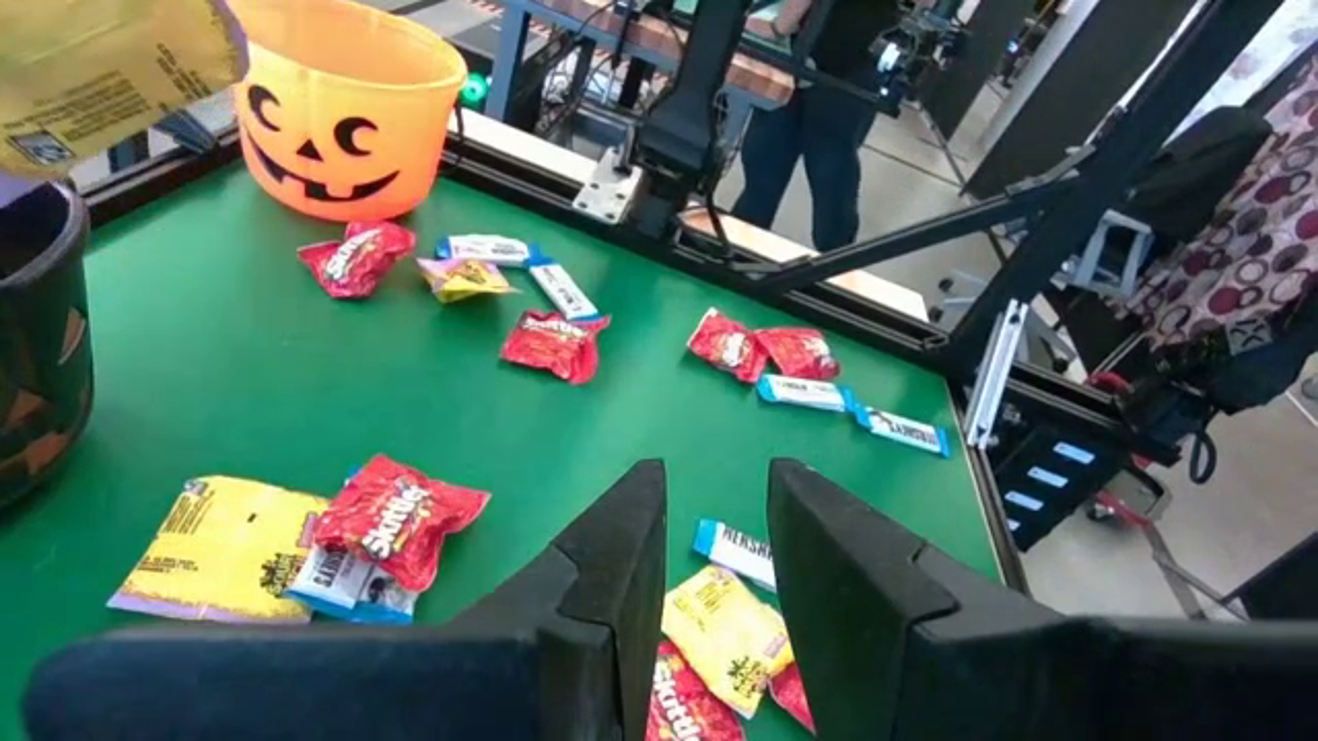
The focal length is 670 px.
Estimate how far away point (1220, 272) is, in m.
2.54
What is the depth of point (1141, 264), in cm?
261.0
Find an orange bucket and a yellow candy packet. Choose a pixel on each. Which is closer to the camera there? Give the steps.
Orange bucket: at (344, 93), depth ≈ 47.4 cm
Yellow candy packet: at (460, 278), depth ≈ 53.2 cm
Comparison: 47.4 < 53.2
Closer to the camera: orange bucket
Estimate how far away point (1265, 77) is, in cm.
245.6
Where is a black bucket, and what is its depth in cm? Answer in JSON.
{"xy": [44, 219], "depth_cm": 31.3}
